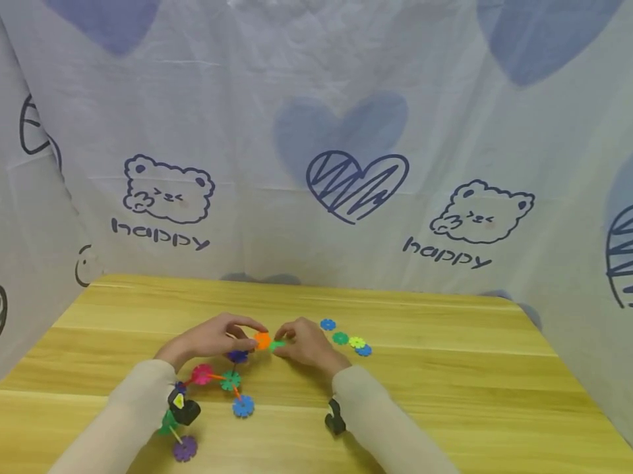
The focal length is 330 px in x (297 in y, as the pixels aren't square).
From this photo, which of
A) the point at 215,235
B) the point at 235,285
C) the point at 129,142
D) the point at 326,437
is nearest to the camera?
the point at 326,437

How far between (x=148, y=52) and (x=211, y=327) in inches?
18.66

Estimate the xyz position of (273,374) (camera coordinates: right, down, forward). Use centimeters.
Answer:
(-7.6, 27.0, 58.4)

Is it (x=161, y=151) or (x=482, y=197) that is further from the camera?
(x=482, y=197)

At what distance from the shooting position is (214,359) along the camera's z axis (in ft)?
1.85

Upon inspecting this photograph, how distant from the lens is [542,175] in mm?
633

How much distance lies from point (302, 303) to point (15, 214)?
0.56 m

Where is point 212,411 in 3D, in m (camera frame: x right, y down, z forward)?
(-0.165, 0.304, 0.512)

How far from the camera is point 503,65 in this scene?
513 millimetres

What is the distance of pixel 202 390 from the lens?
21.21 inches

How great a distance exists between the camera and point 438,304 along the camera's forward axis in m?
0.79

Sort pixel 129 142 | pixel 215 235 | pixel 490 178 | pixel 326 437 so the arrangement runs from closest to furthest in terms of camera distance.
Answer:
pixel 326 437, pixel 129 142, pixel 490 178, pixel 215 235

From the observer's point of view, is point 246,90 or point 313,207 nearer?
point 246,90

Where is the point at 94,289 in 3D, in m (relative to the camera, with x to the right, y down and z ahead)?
(-0.498, 0.129, 0.715)

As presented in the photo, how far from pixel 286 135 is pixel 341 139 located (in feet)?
0.31

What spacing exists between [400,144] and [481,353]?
1.556ft

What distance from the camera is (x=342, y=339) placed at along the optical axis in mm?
667

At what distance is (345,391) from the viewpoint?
45.2 cm

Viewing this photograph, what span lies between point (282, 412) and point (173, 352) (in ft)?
0.68

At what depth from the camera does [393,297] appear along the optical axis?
0.80m

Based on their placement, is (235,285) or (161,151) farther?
(235,285)

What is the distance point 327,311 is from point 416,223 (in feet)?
0.93

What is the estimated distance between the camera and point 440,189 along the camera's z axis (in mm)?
650
